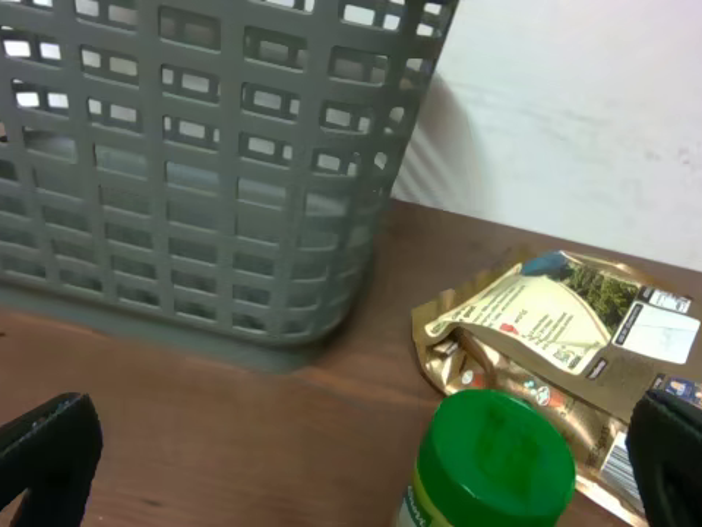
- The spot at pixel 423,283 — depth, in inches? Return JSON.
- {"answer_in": 18}
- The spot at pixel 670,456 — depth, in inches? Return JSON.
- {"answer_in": 3}
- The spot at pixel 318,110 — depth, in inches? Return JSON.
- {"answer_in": 8}
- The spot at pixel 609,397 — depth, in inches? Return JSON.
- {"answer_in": 11}
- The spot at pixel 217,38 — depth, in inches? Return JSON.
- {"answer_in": 8}
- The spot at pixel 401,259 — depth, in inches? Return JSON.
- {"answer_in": 19}
